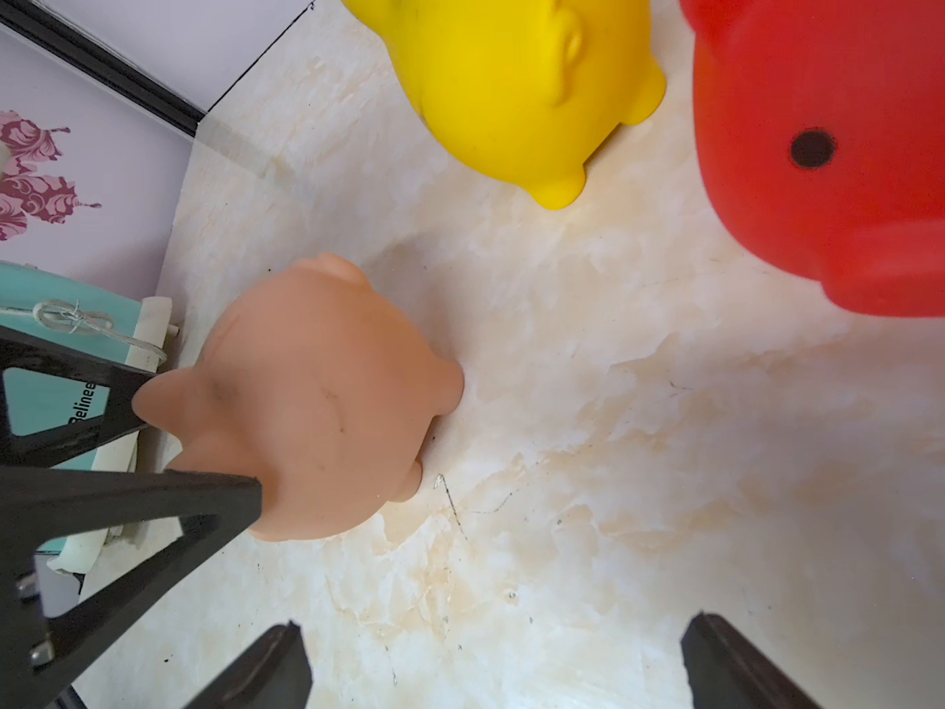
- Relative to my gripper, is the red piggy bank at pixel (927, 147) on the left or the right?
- Right
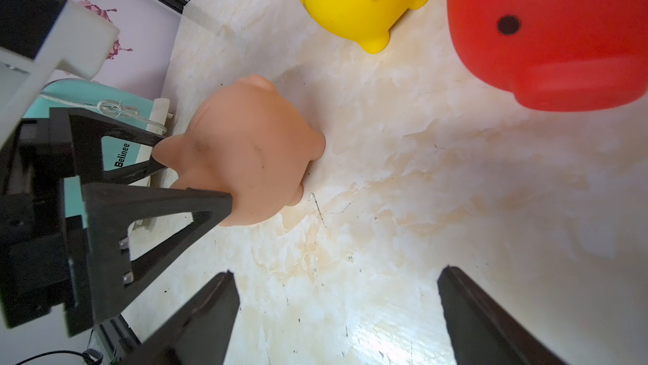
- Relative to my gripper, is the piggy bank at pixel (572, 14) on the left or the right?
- Right
